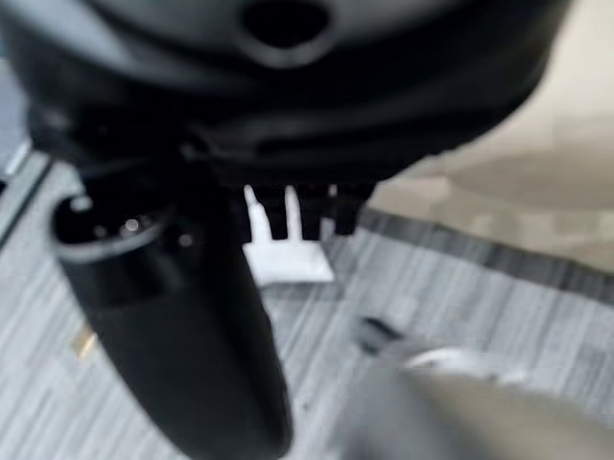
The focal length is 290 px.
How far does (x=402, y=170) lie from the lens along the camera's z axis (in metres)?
0.072

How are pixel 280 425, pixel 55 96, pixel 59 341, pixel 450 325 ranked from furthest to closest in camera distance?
pixel 59 341 → pixel 450 325 → pixel 280 425 → pixel 55 96

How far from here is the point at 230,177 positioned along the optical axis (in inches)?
2.86

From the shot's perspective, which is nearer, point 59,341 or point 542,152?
point 542,152

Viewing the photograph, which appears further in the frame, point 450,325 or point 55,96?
point 450,325

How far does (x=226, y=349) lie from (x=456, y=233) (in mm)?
650

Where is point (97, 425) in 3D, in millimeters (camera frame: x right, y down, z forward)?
(-514, 458, 708)

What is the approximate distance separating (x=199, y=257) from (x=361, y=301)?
2.070 ft

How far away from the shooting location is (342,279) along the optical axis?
27.13 inches

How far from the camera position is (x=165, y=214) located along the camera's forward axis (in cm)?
6.3

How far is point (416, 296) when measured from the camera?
62.5cm

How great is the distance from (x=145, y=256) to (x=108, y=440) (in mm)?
898

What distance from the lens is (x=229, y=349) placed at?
75 millimetres

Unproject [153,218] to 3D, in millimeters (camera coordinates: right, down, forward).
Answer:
(-33, -4, 63)

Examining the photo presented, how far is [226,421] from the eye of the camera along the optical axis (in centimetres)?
8.3

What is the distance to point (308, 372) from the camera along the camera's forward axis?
2.232 feet

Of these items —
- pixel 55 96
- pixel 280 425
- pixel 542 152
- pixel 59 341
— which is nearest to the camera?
pixel 55 96

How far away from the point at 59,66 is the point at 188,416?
83 mm

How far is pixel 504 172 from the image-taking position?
306 millimetres

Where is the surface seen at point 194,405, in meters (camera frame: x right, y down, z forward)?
(-0.030, 0.045, 0.078)

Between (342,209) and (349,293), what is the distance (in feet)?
1.840

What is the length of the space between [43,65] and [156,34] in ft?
0.067

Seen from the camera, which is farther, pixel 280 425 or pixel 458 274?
pixel 458 274
